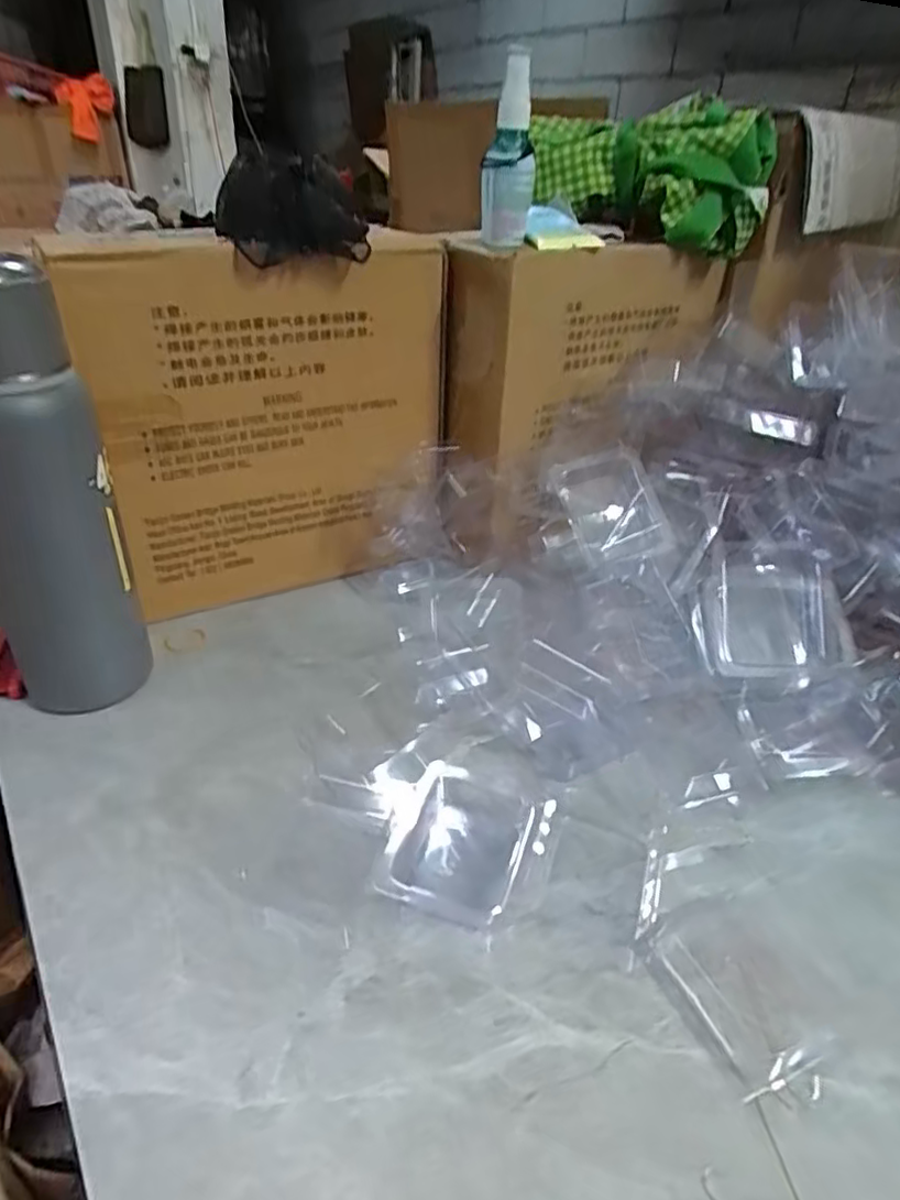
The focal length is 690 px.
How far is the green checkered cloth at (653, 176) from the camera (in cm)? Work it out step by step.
Edges: (530, 135), (768, 189)
True size ≈ 21.3 cm
Size in the image = √((768 - 530)² + (189 - 135)²) = 244 px
Distance from the camera = focal length · true size / size in the image = 690 · 21.3 / 244 = 60.2 cm
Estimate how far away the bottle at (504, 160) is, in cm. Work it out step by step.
Edges: (511, 47), (510, 248)
True size ≈ 14.6 cm
Size in the image = √((511 - 510)² + (248 - 47)²) = 201 px
Distance from the camera = focal length · true size / size in the image = 690 · 14.6 / 201 = 50.1 cm
